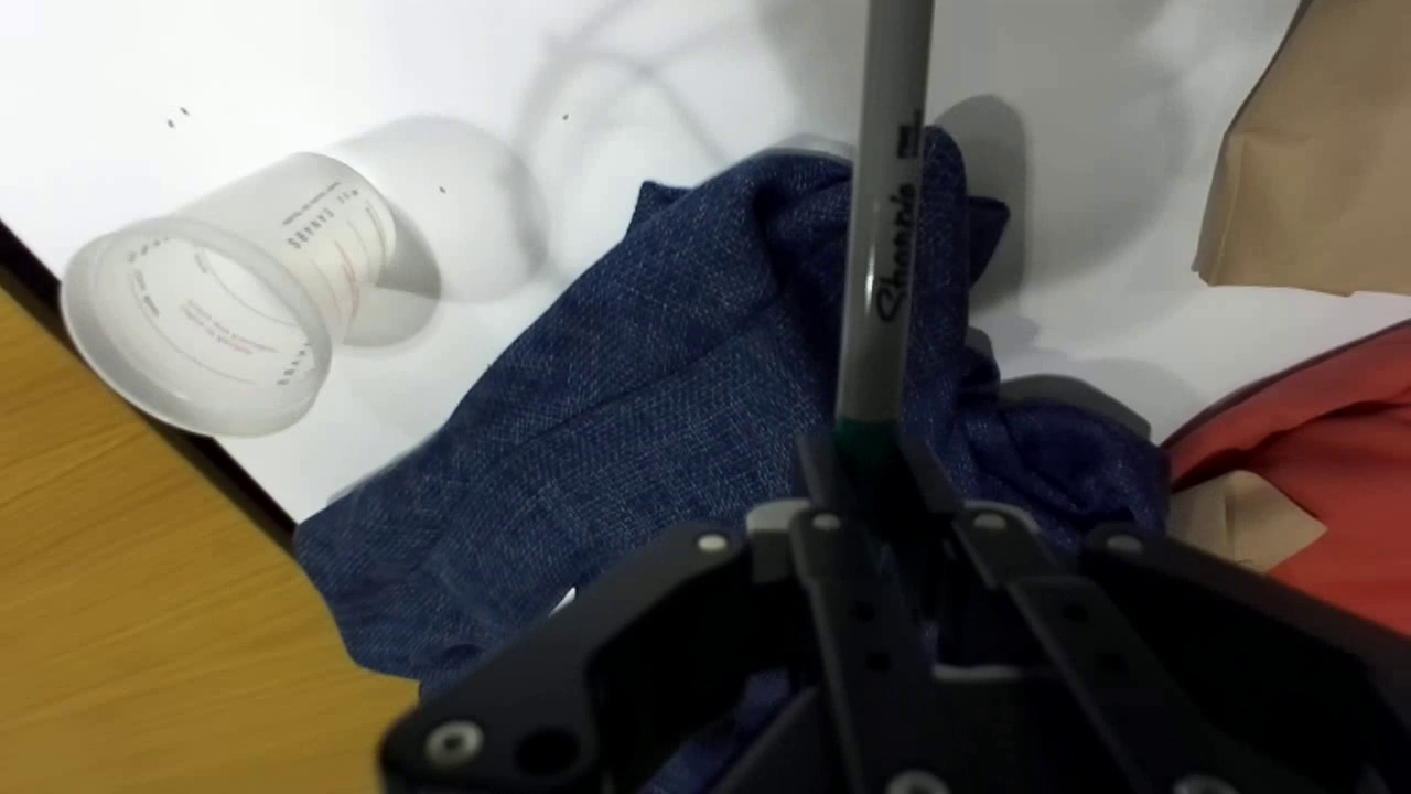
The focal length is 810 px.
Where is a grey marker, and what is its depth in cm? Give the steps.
Position in the image: (884, 218)
Endpoints: (851, 208), (919, 213)
Apparent span = sqrt((919 - 851)**2 + (213 - 208)**2) = 68 px
Physical span ~ 1.2 cm
Depth = focal length * physical span / apparent span = 810 * 1.2 / 68 = 14.3 cm
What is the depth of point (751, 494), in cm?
36.5
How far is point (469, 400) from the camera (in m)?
0.405
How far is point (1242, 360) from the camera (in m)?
0.422
